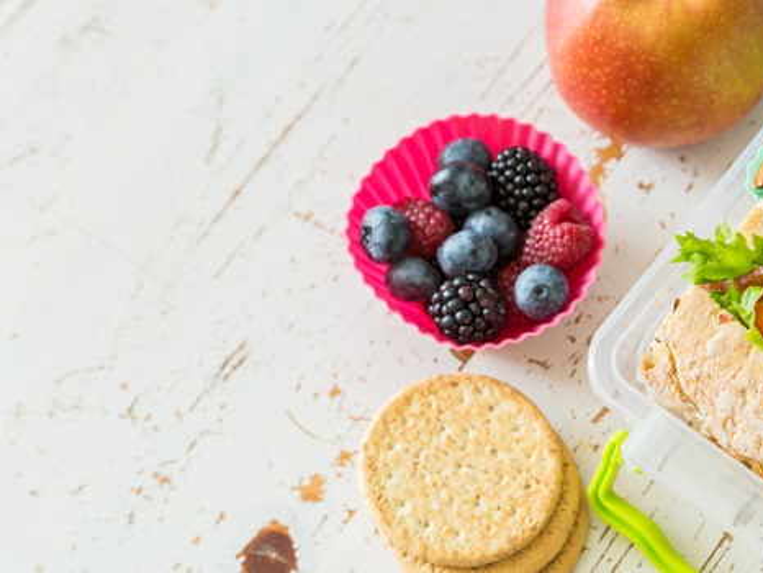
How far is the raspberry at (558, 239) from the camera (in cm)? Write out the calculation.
Endpoints: (523, 266), (580, 213)
Real span ≈ 2.2 cm
Span in the image = √((580 - 523)² + (266 - 213)²) = 78 px
Focal length ≈ 1750 px
Distance = focal length × real span / span in the image = 1750 × 2.2 / 78 = 49.4 cm
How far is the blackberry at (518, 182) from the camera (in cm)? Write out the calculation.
Endpoints: (495, 155), (547, 206)
Real span ≈ 2.1 cm
Span in the image = √((547 - 495)² + (206 - 155)²) = 73 px
Distance = focal length × real span / span in the image = 1750 × 2.1 / 73 = 50.3 cm
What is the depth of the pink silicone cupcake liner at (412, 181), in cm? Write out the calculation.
Endpoints: (345, 229), (605, 229)
Real span ≈ 7.8 cm
Span in the image = 605 - 345 = 260 px
Distance = focal length × real span / span in the image = 1750 × 7.8 / 260 = 52.5 cm
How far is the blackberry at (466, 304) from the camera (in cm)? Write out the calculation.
Endpoints: (427, 309), (507, 309)
Real span ≈ 2.3 cm
Span in the image = 507 - 427 = 80 px
Distance = focal length × real span / span in the image = 1750 × 2.3 / 80 = 50.3 cm
